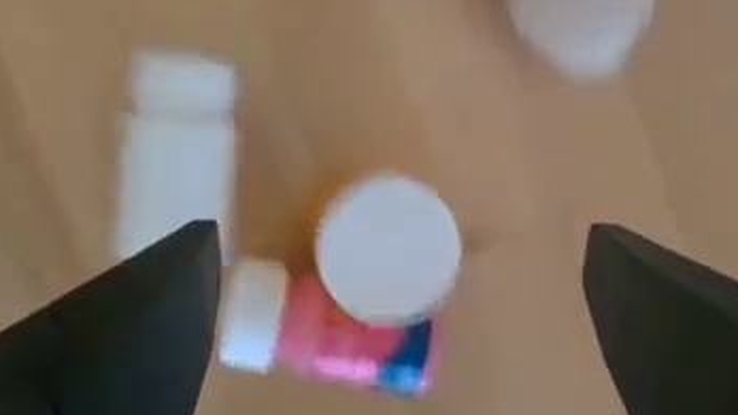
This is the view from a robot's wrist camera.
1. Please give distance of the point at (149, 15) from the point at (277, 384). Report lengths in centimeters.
15.3 cm or so.
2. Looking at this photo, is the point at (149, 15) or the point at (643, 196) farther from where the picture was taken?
It would be the point at (643, 196).
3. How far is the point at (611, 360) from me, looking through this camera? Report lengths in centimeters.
It's about 9.7 cm away.
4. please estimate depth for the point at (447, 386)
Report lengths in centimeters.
Its depth is about 30.2 cm.
